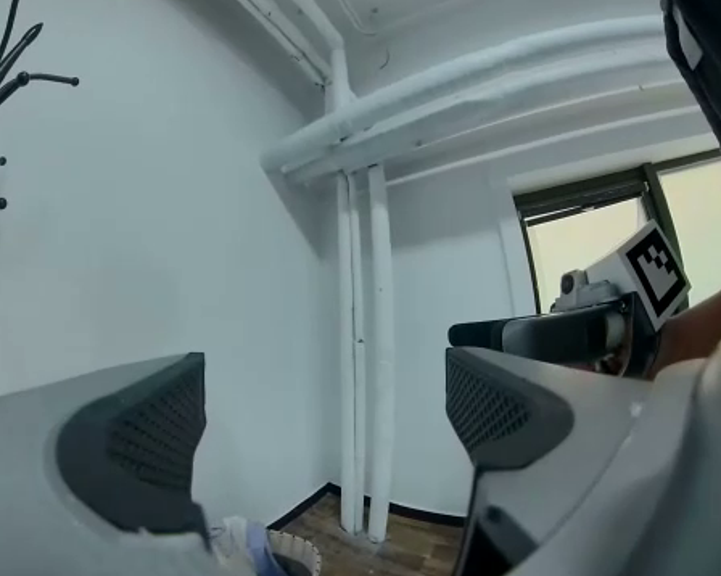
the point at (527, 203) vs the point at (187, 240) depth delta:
54.4cm
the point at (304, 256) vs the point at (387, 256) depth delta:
29.4cm
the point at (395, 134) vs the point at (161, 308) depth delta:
31.2cm
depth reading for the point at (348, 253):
120.7cm
